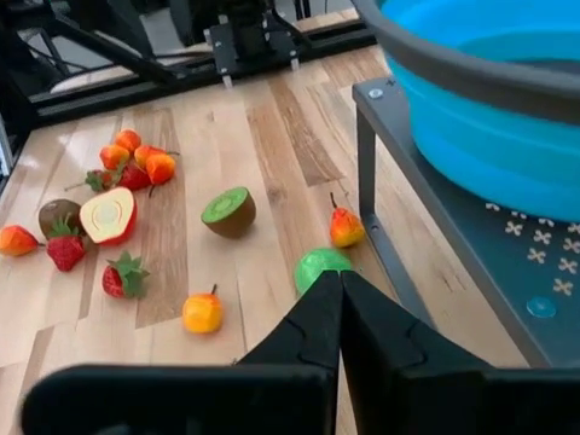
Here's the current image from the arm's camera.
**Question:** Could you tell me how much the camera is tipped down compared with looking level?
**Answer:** 45 deg.

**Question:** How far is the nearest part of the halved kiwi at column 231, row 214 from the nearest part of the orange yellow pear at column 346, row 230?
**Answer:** 7.0 cm.

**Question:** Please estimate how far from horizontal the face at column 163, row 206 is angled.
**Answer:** 0 deg.

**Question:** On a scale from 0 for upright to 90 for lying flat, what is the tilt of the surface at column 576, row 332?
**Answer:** 89 deg.

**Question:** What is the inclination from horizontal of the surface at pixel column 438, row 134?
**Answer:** 70 deg.

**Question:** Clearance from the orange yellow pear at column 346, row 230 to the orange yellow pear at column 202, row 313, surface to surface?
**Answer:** 10.6 cm.

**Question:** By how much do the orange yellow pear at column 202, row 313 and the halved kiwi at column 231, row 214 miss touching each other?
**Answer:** 4.8 cm.

